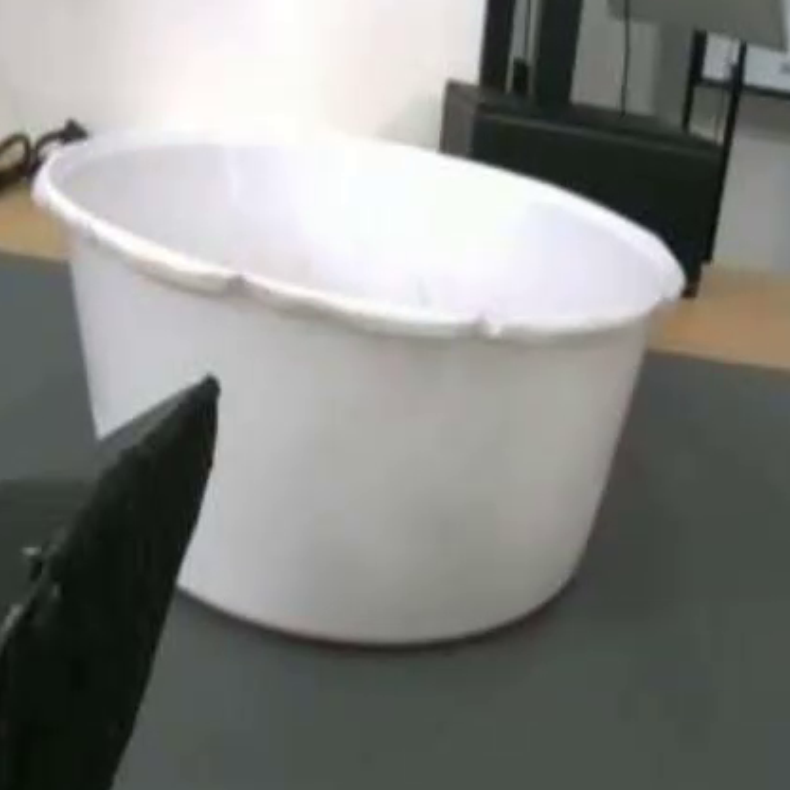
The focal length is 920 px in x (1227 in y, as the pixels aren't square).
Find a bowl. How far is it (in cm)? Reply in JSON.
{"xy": [366, 377], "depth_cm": 26.3}
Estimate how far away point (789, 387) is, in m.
0.597
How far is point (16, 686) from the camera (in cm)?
8.3
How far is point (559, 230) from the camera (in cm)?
41.6
